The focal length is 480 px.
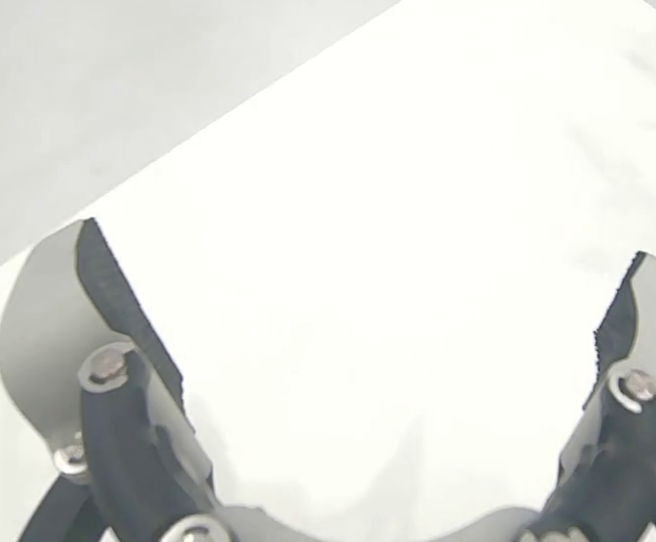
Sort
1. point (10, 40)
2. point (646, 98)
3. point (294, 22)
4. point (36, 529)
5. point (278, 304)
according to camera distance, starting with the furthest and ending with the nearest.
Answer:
point (294, 22) → point (10, 40) → point (646, 98) → point (278, 304) → point (36, 529)

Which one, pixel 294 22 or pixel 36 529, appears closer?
pixel 36 529

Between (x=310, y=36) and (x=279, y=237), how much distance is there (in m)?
1.192

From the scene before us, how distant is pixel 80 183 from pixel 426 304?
914mm

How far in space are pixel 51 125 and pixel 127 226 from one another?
935 mm

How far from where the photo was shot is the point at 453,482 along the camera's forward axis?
10.96 inches

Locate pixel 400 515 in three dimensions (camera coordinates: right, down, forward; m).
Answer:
(0.039, 0.132, 0.265)

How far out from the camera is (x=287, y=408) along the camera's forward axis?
28.0 centimetres

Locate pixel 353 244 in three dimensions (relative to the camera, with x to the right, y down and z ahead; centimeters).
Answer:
(1.8, -1.8, 33.6)

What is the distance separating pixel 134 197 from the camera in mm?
319

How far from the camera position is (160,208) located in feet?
1.048

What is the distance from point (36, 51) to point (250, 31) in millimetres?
517

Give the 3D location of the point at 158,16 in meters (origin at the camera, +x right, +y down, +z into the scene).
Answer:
(-0.452, -0.672, 1.262)

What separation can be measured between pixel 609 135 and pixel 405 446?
380 mm

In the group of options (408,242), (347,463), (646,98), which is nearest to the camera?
(347,463)

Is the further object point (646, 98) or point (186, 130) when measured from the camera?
point (186, 130)

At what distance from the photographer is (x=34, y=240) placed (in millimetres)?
946

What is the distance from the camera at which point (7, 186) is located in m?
0.985

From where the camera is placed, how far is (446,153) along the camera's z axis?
0.394 meters

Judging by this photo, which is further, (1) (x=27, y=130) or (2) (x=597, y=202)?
(1) (x=27, y=130)

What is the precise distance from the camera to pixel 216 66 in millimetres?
1220

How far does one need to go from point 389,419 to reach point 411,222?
0.143 meters

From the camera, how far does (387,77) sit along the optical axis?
41.9 centimetres
